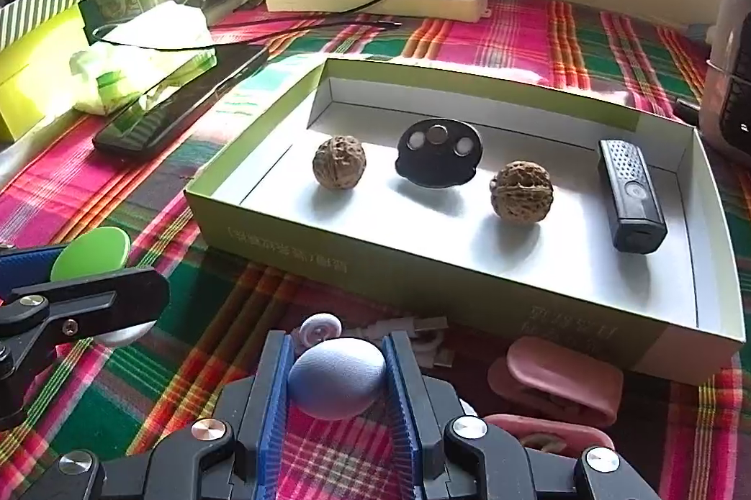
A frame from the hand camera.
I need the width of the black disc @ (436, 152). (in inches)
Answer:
1.7
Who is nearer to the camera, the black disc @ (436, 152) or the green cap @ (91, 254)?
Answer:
green cap
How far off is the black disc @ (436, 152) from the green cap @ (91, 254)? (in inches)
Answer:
6.5
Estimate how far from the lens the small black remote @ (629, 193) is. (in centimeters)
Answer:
17.5
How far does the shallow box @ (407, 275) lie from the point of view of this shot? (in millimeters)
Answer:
159
